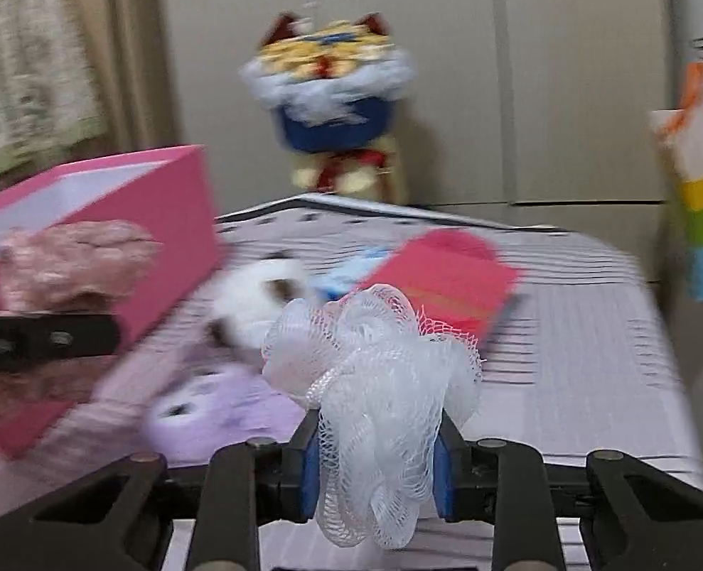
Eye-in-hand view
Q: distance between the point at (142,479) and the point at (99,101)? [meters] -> Looks like 1.349 m.
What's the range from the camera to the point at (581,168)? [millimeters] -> Approximately 1011 mm.
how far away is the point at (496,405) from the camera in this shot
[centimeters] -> Roughly 27.6 cm from the viewpoint.
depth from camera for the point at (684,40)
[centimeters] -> Looks like 82.7 cm.
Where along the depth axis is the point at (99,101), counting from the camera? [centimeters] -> I'd say 117.8 cm.
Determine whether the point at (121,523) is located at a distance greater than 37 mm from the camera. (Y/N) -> Y
